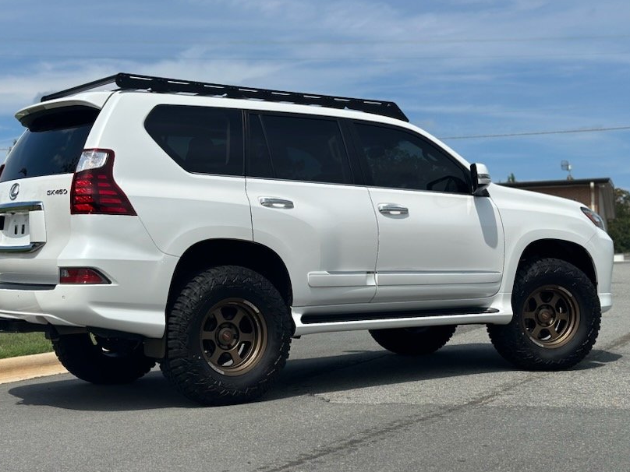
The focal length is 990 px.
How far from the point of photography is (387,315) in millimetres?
7625

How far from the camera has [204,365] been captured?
258 inches

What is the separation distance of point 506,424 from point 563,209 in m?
3.05

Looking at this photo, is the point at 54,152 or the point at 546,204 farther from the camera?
the point at 546,204

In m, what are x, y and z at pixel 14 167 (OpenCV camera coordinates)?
(-2.17, -0.49, 7.13)

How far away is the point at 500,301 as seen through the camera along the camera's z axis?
806cm

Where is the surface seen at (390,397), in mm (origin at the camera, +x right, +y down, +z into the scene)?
(531, 1141, 6985)

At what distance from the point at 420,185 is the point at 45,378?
145 inches

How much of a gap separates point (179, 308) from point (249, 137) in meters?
1.41

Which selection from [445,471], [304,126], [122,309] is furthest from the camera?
[304,126]

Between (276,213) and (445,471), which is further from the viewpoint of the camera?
(276,213)

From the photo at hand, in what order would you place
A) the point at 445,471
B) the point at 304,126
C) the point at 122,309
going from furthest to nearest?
the point at 304,126
the point at 122,309
the point at 445,471

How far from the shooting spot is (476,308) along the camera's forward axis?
8.05 meters

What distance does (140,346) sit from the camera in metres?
7.73

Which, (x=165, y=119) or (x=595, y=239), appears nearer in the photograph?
(x=165, y=119)

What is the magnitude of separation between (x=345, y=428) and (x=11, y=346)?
504 cm

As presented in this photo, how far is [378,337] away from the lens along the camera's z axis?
30.9 feet

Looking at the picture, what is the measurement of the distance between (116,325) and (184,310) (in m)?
0.45

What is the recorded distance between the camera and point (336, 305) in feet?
23.9

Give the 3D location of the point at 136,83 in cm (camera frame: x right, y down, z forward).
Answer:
(-122, -104, 674)

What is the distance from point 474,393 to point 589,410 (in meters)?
0.94

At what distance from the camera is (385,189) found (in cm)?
761

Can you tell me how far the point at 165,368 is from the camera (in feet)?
21.4
